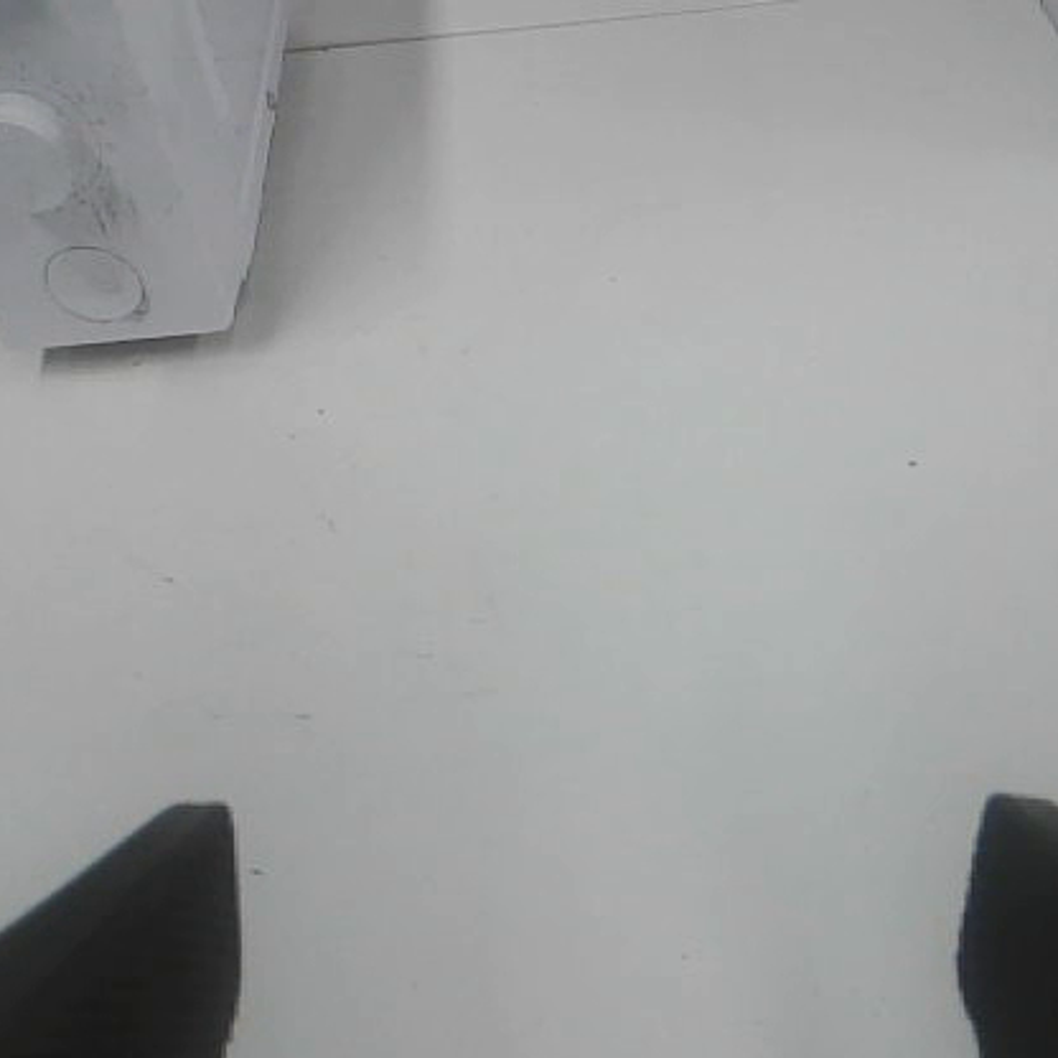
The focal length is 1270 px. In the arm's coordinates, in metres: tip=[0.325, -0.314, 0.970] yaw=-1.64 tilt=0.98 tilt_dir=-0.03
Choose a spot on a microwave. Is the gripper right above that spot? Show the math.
Microwave: pixel (49, 164)
Going straight down, the gripper lands: below the image
Offset right in the image: about -0.188 m
Offset up in the image: about 0.318 m
Image right, in the arm's axes = (cos(yaw), sin(yaw)) = (cos(-1.64), sin(-1.64)) = (-0.069, -0.998)
Image up, in the arm's axes = (-sin(yaw), cos(yaw)) = (0.998, -0.069)
Move = offset right * image right + offset up * image up = -0.188 * (-0.069, -0.998) + 0.318 * (0.998, -0.069) = (0.330, 0.166) m
Target = tip + move = (0.325, -0.314) + (0.330, 0.166) = (0.655, -0.148) m
Distance to move = sqrt(0.330^2 + 0.166^2) = 0.369 m
Lined up (within 0.02 m)? 0.369 >= 0.02, so no
